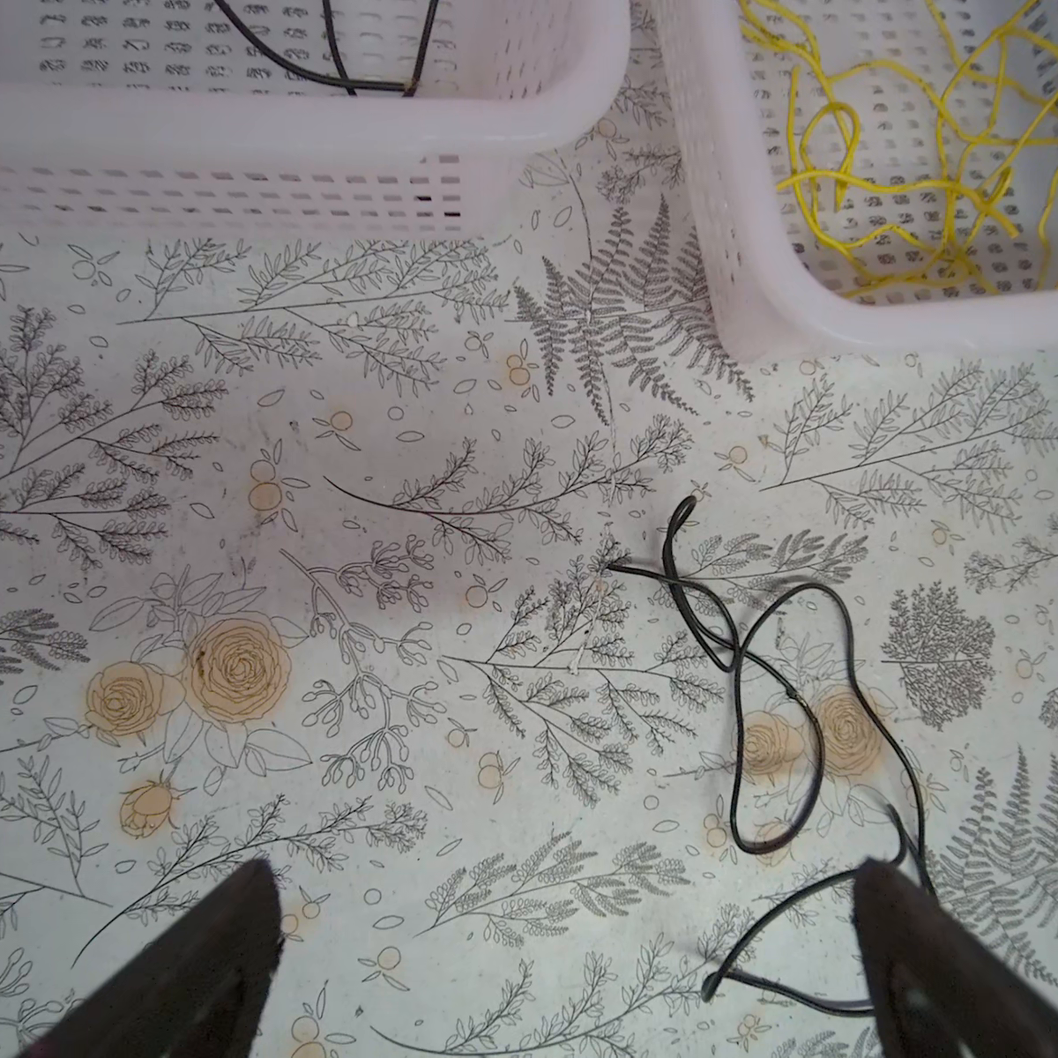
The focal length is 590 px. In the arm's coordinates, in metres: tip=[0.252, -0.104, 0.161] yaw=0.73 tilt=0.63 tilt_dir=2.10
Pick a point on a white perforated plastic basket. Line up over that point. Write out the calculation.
White perforated plastic basket: pixel (81, 112)
Spot straight below the gripper: (511, 748)
Offset right in the picture ≈ -0.114 m
Offset up in the picture ≈ 0.161 m
Picture right, in the arm's axes = (cos(yaw), sin(yaw)) = (cos(0.73), sin(0.73)) = (0.745, 0.667)
Picture up, in the arm's axes = (-sin(yaw), cos(yaw)) = (-0.667, 0.745)
Move = offset right · picture right + offset up · picture up = -0.114 · (0.745, 0.667) + 0.161 · (-0.667, 0.745) = (-0.192, 0.044) m
Goal = tip + move = (0.252, -0.104) + (-0.192, 0.044) = (0.060, -0.060) m
Distance to move = √((-0.192)² + 0.044²) = 0.197 m
Lined up to begin with (within 0.02 m)? 0.197 ≥ 0.02, so no
